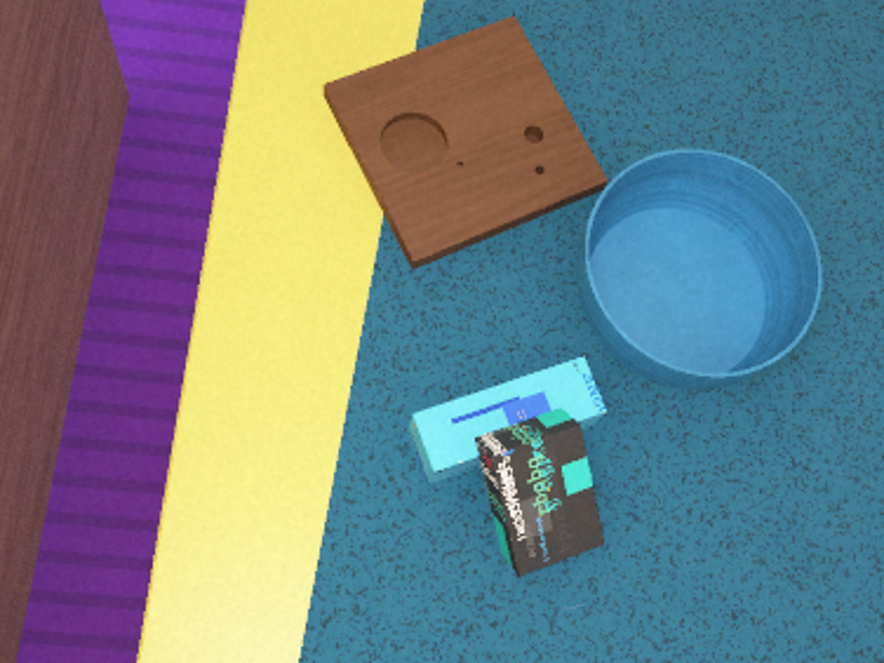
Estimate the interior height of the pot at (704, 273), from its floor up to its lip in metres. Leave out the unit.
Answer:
0.055
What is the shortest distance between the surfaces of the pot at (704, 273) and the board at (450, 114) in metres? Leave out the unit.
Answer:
0.016
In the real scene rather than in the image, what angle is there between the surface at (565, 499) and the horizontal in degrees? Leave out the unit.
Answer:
36
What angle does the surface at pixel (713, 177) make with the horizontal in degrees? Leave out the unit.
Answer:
84
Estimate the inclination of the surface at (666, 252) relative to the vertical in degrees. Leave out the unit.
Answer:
90
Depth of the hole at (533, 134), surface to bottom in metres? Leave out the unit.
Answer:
0.012
